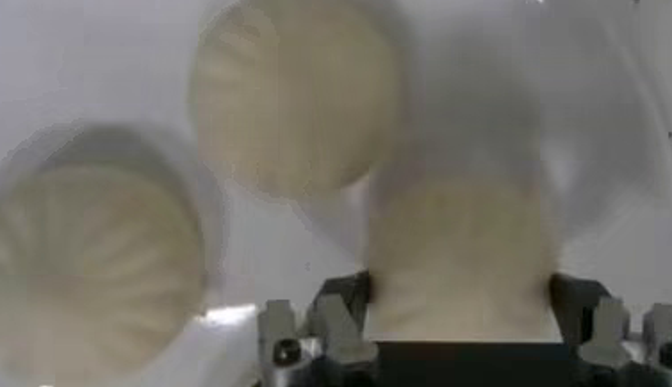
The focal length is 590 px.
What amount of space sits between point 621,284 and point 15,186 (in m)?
0.248

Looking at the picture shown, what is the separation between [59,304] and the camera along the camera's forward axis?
23.0cm

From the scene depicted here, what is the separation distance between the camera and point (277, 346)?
6.21 inches

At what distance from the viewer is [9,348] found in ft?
0.771

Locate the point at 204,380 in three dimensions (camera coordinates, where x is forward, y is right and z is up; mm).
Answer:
(253, -51, -75)

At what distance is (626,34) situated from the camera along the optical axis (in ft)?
0.785

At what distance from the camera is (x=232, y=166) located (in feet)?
0.787

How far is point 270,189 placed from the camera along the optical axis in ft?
0.782

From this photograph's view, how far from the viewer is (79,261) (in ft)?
0.753

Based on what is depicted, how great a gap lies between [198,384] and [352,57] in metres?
0.145

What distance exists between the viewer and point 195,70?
0.240 metres

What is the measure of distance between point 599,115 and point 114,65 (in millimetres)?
199

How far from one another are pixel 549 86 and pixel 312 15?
10.3cm

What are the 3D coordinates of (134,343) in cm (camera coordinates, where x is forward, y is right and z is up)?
(23.4, -7.3, -5.4)

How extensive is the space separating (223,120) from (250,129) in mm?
11

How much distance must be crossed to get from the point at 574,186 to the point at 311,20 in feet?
0.431

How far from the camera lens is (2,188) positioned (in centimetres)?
24.6

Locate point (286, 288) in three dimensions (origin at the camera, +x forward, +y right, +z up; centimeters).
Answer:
(25.0, -1.9, -3.8)
